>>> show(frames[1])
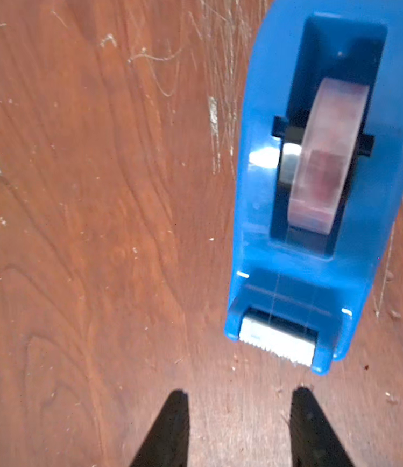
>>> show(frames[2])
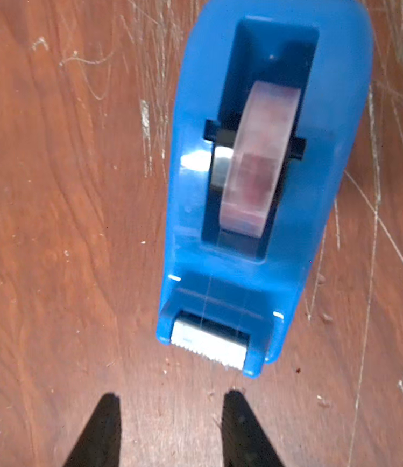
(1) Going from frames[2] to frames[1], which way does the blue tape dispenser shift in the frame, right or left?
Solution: Right.
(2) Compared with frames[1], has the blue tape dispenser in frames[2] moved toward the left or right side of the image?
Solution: Left.
